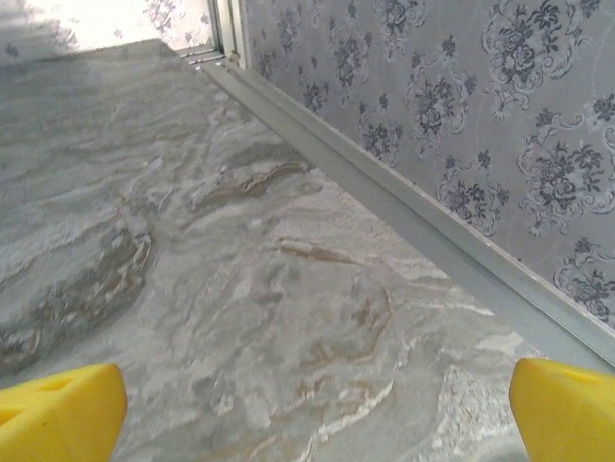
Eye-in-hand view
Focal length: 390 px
I want the one farther from the camera, the patterned wall located at x=474, y=82 or the spot at pixel x=341, y=259.
=> the patterned wall located at x=474, y=82
Tell me how far into the scene the spot at pixel x=276, y=71 sits, measured from the camera. Use millimetres.
=> 513 mm
Which is the more faraway one, the spot at pixel x=570, y=361 or the spot at pixel x=496, y=51?
=> the spot at pixel x=496, y=51
For the log: distance between the patterned wall located at x=474, y=82 and the spot at pixel x=598, y=167 in millimetres?
=> 99 mm
Pick the nearer of the spot at pixel x=416, y=282 and the spot at pixel x=24, y=395.
=> the spot at pixel x=24, y=395
Can you tell how far the spot at pixel x=598, y=167 is from the camera in millimetres?
=> 225 mm
Length of the straight line joining the spot at pixel x=24, y=395 and the spot at pixel x=570, y=361 in millimetres?
=> 238 mm
